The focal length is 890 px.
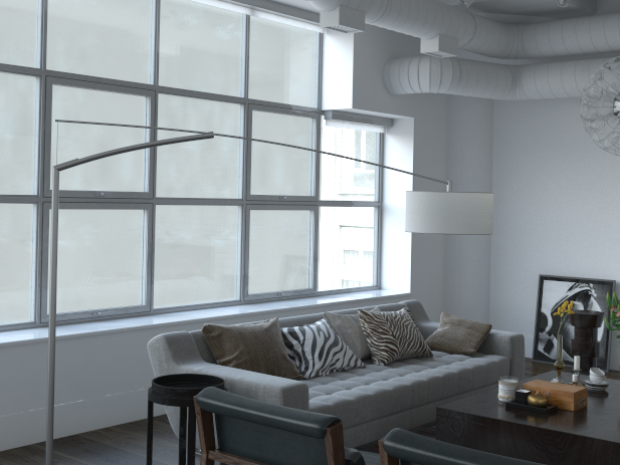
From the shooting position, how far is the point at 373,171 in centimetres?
4326

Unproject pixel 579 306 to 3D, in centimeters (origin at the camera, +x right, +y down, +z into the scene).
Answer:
(235, 64, 791)

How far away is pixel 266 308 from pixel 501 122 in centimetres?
322

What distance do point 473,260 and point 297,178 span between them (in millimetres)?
19718

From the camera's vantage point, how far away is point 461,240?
8.43 m

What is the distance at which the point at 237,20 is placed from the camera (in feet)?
84.8

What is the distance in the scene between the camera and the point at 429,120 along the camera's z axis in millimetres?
8182

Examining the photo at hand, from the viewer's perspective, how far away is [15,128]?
19.2 meters

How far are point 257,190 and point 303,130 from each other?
2.75m

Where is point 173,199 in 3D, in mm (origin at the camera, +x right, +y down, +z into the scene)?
(-961, -233, 6231)

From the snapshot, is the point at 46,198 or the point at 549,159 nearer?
the point at 46,198

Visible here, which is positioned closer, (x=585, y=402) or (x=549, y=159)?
(x=585, y=402)

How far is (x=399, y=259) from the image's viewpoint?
26.6 ft

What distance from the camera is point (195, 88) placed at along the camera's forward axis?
24.8m

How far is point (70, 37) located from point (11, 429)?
59.1 feet

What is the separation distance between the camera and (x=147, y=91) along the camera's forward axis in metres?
5.98

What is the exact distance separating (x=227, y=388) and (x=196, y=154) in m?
20.8

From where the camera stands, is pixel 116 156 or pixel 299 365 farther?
pixel 116 156

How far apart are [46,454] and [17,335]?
1346 mm

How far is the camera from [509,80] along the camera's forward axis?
7.75 m

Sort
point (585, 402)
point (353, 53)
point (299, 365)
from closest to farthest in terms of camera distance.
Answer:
point (585, 402) < point (299, 365) < point (353, 53)

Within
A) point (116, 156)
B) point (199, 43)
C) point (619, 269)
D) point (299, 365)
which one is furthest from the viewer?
point (199, 43)

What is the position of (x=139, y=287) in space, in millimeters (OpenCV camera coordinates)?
(-4426, 1428, 23019)
